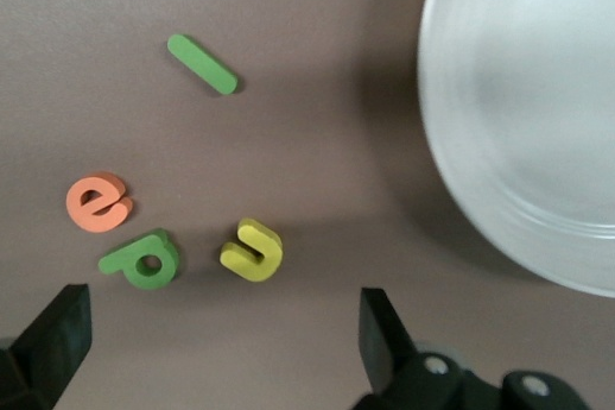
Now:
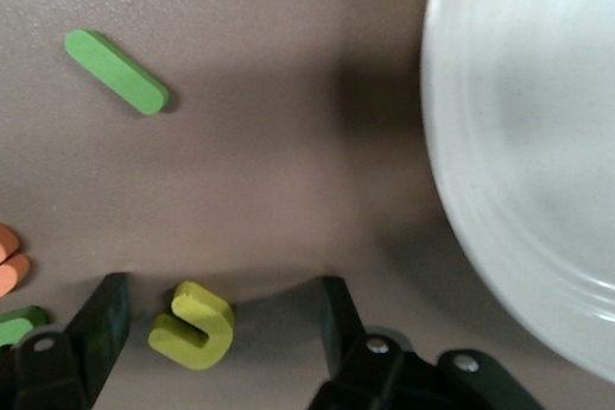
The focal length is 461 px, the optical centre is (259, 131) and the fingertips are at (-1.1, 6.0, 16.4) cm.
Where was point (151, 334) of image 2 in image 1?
[222, 255]
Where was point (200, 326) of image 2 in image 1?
[258, 249]
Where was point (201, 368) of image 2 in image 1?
[258, 281]
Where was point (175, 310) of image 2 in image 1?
[240, 237]
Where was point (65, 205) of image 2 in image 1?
[160, 161]
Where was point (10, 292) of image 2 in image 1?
[121, 223]
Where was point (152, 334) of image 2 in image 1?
[223, 255]
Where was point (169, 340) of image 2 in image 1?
[235, 259]
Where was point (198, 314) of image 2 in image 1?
[257, 240]
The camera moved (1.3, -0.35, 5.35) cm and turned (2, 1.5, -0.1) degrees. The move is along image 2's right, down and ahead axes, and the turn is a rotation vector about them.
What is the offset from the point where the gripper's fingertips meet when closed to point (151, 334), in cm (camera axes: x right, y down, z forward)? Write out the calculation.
Match in image 1: (222, 255)
Lens distortion: small
Without the rotation = (222, 255) rotated by (-2, -1.5, 0.1) degrees = (209, 273)
Shift in y = 273 - 334 = -61 px
Pixels from centre = 273 - 131 = 142 px
Depth = (focal length * move down - pixels from centre * move ahead) / shift = (461 * (-0.35) - 142 * 5.35) / (-61) = (-161.35 - 759.7) / (-61) = -921.05 / (-61) = 15.1 cm
Right of the camera = (x - centre x) * depth / focal length = (151 - 259) * 15.1 / 461 = -3.5 cm
Down from the camera = (y - centre y) * depth / focal length = (334 - 131) * 15.1 / 461 = 6.6 cm
From the fingertips = (right, down, depth) - fingertips = (-3.5, 6.6, 15.1) - (-1.1, 6.0, 16.4) = (-2.4, 0.6, -1.3) cm
Would the fingertips close on that exact spot? maybe
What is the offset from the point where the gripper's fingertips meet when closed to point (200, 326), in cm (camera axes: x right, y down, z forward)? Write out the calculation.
Match in image 1: (258, 249)
Lens distortion: small
Without the rotation = (258, 249) rotated by (-2, -1.5, 0.1) degrees = (246, 266)
Shift in y = 266 - 326 = -60 px
Pixels from centre = 266 - 131 = 135 px
Depth = (focal length * move down - pixels from centre * move ahead) / shift = (461 * (-0.35) - 135 * 5.35) / (-60) = (-161.35 - 722.25) / (-60) = -883.6 / (-60) = 14.7 cm
Right of the camera = (x - centre x) * depth / focal length = (200 - 259) * 14.7 / 461 = -1.9 cm
Down from the camera = (y - centre y) * depth / focal length = (326 - 131) * 14.7 / 461 = 6.2 cm
From the fingertips = (right, down, depth) - fingertips = (-1.9, 6.2, 14.7) - (-1.1, 6.0, 16.4) = (-0.8, 0.2, -1.7) cm
Would the fingertips close on that exact spot? yes
